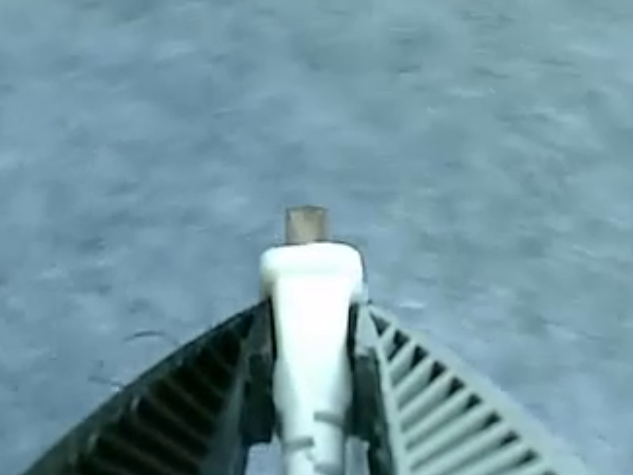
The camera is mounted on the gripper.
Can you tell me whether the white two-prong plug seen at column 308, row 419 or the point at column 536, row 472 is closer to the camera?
point at column 536, row 472
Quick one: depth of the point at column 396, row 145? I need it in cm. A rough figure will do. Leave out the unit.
19
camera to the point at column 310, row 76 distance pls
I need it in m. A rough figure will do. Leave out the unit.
0.19
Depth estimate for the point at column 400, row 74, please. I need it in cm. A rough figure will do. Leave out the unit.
19
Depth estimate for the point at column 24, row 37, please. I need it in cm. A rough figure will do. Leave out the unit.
20
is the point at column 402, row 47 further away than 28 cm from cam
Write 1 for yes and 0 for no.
0
